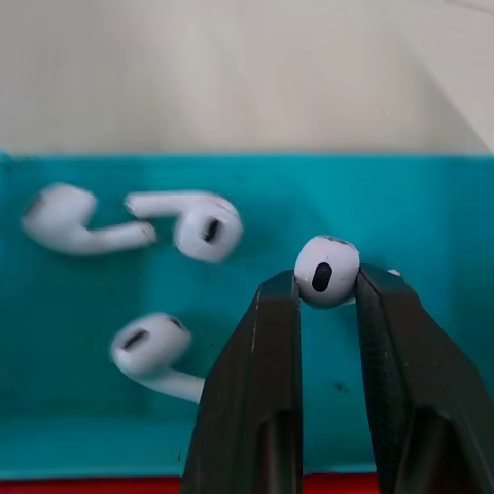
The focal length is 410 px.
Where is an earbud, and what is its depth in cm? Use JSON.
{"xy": [148, 345], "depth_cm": 10.2}
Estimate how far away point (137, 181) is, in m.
0.125
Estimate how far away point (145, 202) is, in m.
0.117
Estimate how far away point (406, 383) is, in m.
0.058
